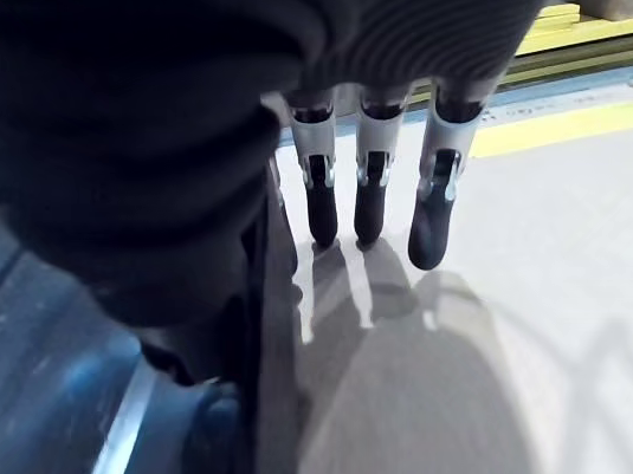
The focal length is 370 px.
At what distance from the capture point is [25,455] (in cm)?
10.1

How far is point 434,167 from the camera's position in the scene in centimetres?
11.8

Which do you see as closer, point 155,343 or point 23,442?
point 155,343

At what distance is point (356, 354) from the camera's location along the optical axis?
0.118 m

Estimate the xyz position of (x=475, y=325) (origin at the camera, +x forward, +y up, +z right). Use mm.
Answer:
(122, -29, 52)

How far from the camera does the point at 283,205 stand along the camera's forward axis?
131 millimetres

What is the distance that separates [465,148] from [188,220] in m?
0.090

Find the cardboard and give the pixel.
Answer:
(573, 254)

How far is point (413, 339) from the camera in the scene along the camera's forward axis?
120 mm

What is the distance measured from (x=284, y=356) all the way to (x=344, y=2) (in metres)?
0.075

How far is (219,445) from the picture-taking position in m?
0.091

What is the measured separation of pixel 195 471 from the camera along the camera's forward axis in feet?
0.293

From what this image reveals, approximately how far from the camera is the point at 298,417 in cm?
10.0

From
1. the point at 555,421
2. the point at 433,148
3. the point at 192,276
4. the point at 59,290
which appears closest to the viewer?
the point at 192,276

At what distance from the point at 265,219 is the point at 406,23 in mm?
53

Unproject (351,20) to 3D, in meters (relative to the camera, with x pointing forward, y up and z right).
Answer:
(0.067, 0.037, 0.006)

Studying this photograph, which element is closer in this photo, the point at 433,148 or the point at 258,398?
the point at 258,398

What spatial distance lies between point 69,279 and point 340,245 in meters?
0.116
